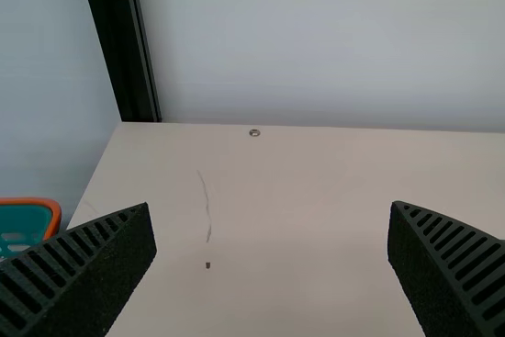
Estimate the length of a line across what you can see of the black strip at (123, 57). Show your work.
Actual size ≈ 5.0 cm
Edge pixels: (106, 61), (149, 52)
Apparent size = √((149 - 106)² + (61 - 52)²) = 44 px
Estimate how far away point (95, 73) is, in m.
0.453
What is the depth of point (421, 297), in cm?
10.2
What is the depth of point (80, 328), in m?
0.088
